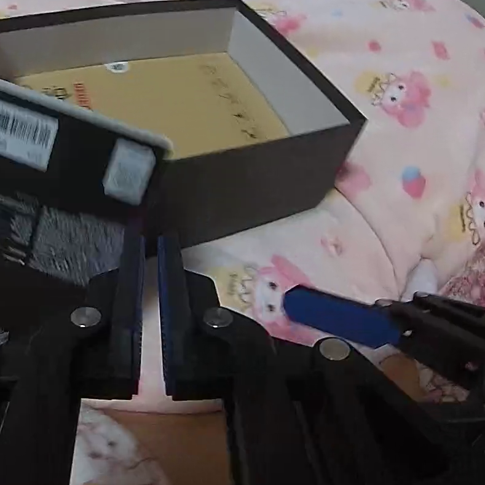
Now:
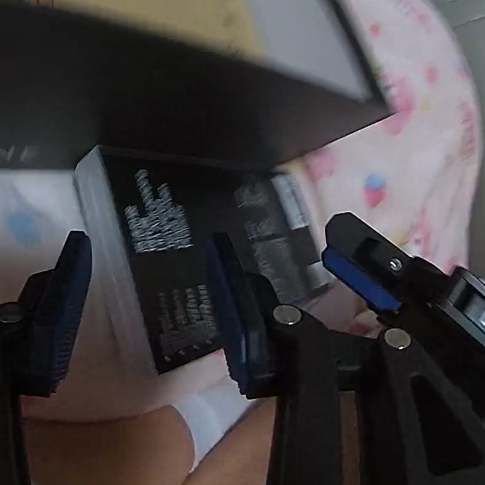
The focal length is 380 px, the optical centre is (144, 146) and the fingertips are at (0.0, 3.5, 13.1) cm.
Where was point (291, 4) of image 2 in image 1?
[281, 76]
